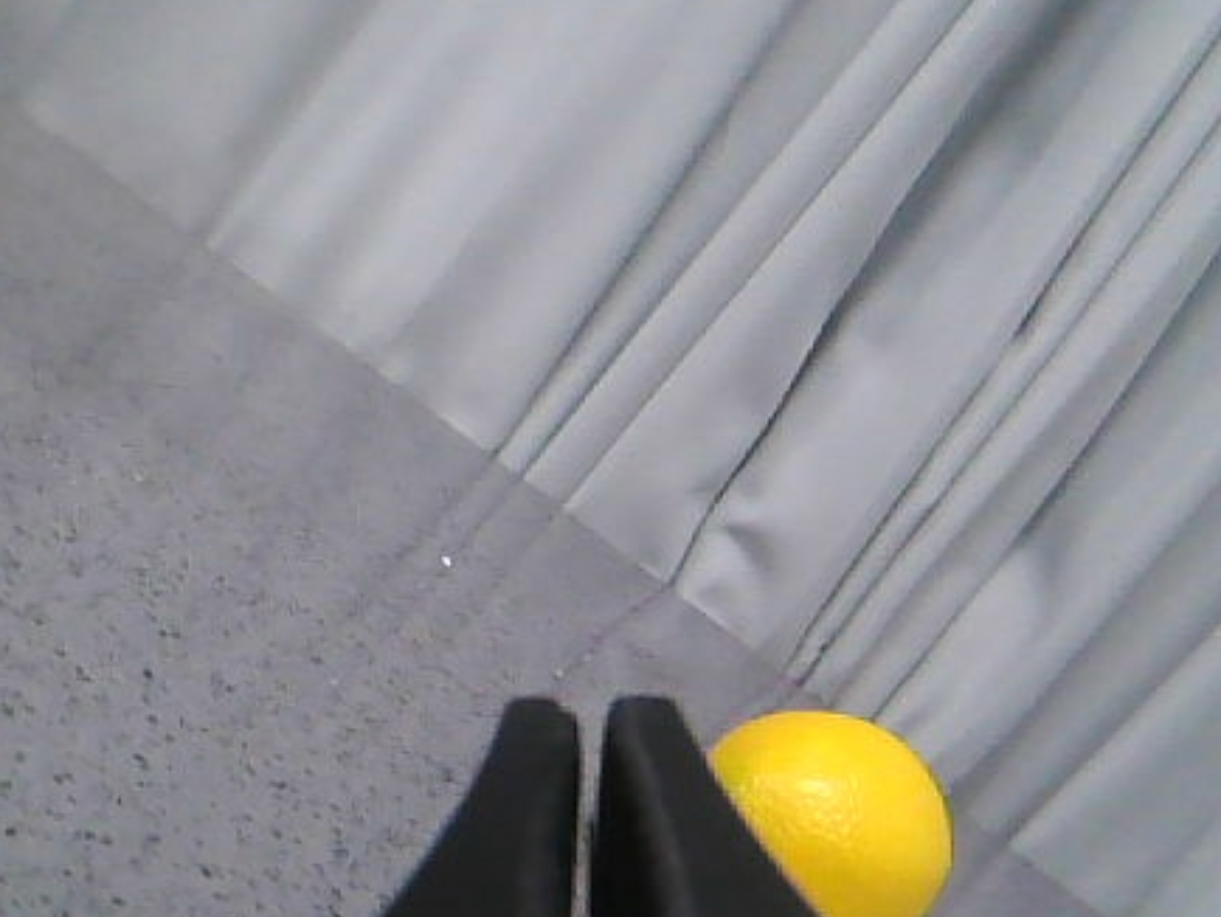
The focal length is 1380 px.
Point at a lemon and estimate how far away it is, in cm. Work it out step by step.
Pixel: (848, 808)
Endpoints: (776, 715), (927, 911)
Apparent span = √((927 − 776)² + (911 − 715)²) = 247 px
True span ≈ 6.8 cm
Depth = focal length × true span ÷ apparent span = 1380 × 6.8 ÷ 247 = 38.0 cm
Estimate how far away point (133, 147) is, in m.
0.723
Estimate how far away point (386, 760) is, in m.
0.385
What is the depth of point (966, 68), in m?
0.705
